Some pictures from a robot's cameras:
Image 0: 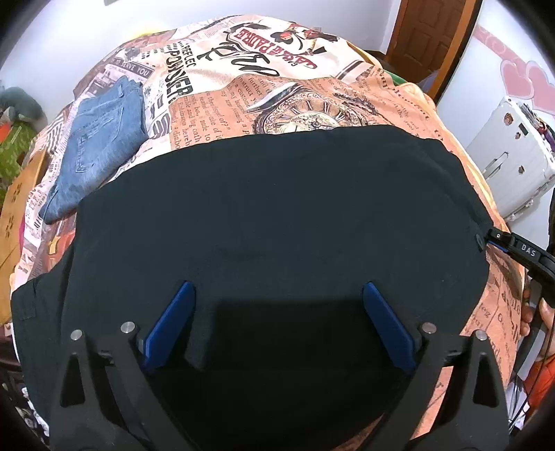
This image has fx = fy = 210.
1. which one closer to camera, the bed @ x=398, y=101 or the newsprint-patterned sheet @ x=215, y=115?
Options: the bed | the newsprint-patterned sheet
the newsprint-patterned sheet
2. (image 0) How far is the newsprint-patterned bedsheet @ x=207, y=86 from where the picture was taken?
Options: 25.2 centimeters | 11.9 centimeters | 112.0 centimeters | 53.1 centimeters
25.2 centimeters
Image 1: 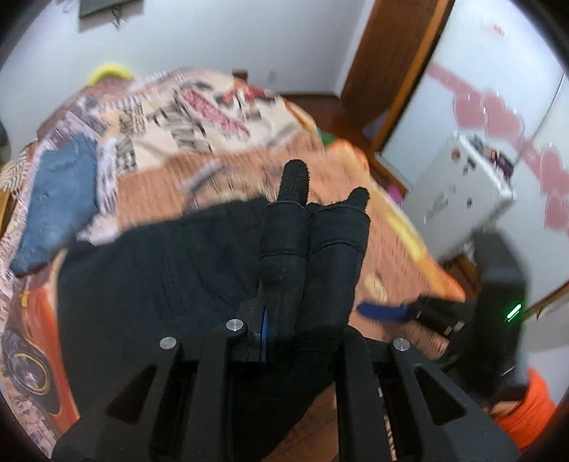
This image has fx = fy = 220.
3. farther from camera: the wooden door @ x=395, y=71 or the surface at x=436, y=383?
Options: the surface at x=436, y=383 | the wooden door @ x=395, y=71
the wooden door @ x=395, y=71
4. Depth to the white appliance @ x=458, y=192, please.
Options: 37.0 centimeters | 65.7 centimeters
65.7 centimeters
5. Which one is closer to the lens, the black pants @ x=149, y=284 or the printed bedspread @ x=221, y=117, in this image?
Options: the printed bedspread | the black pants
the black pants
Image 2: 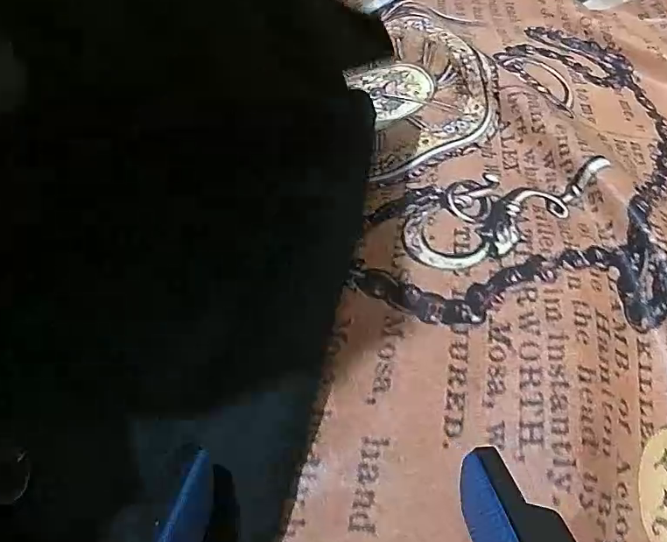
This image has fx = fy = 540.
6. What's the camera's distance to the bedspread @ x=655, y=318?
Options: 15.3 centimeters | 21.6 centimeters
15.3 centimeters
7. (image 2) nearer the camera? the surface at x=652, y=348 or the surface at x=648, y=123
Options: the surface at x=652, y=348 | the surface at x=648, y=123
the surface at x=652, y=348
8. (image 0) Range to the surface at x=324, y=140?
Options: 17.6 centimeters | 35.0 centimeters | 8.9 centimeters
17.6 centimeters
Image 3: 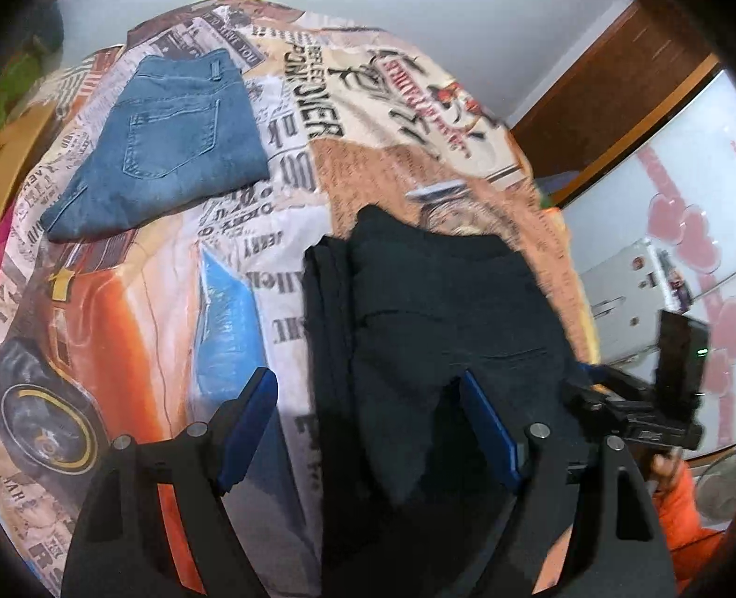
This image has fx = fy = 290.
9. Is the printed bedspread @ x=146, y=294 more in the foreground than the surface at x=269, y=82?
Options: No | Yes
Yes
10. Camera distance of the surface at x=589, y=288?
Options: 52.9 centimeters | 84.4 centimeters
84.4 centimeters
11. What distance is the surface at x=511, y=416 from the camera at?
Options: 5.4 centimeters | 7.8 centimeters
7.8 centimeters
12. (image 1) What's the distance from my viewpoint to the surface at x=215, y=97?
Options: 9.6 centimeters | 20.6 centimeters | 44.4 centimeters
44.4 centimeters
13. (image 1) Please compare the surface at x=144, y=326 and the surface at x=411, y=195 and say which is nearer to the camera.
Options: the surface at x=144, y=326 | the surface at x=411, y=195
the surface at x=144, y=326
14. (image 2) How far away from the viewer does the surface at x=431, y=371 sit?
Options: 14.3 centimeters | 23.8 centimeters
14.3 centimeters
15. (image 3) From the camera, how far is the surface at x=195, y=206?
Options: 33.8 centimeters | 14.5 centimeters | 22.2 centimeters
22.2 centimeters
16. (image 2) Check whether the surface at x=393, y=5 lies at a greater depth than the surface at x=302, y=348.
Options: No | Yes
Yes
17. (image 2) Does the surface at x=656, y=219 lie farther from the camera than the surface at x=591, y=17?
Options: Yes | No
No
